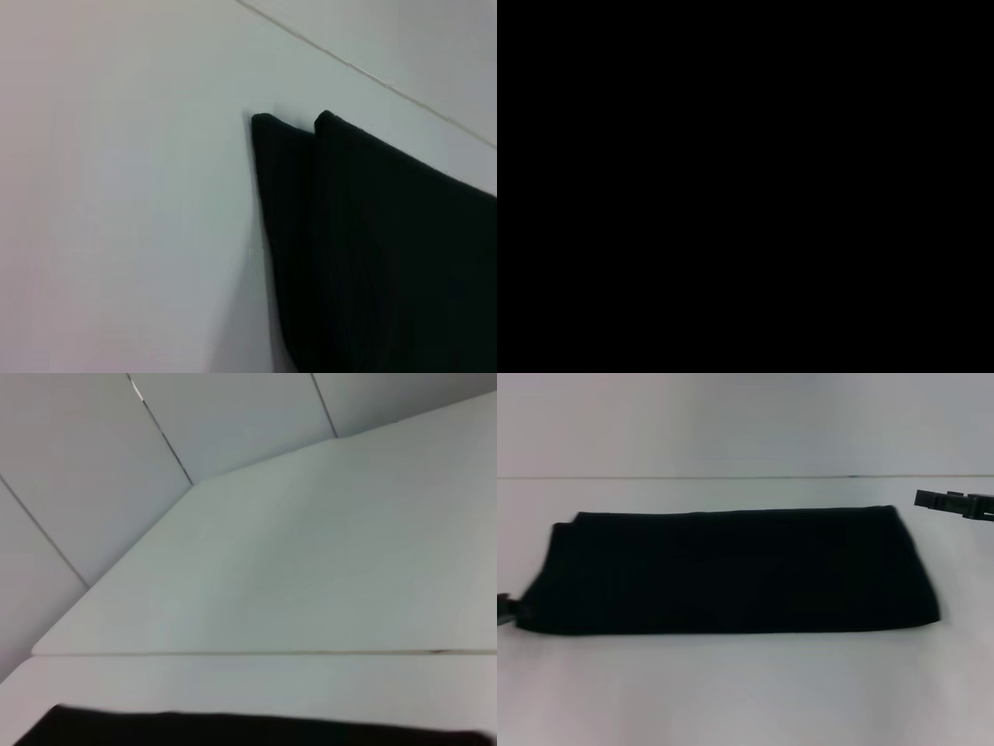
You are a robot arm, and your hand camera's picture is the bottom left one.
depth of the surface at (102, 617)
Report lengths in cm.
78.0 centimetres, roughly.
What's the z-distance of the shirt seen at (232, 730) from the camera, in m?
That's 0.421 metres.
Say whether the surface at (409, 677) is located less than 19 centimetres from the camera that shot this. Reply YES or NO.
NO
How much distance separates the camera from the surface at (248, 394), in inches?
Roughly 38.3 inches from the viewpoint.
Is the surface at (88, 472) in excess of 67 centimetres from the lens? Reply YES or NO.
YES
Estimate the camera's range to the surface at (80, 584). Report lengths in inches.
Close to 36.7 inches.
